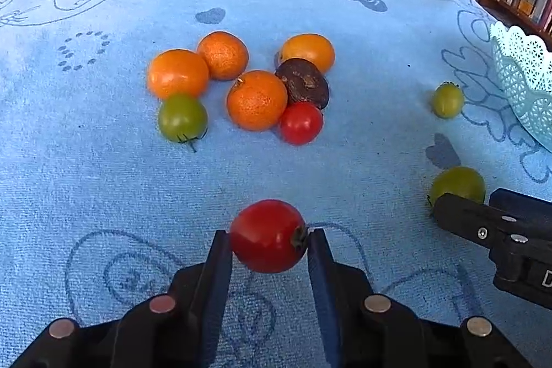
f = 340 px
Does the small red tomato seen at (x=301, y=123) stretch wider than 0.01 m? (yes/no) yes
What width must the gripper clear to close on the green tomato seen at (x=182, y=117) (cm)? ~3.0 cm
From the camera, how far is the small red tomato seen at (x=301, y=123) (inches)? ~7.9 in
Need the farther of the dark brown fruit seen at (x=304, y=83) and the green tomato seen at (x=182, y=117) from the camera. the dark brown fruit
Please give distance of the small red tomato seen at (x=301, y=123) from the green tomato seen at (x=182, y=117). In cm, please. ~7.0 cm
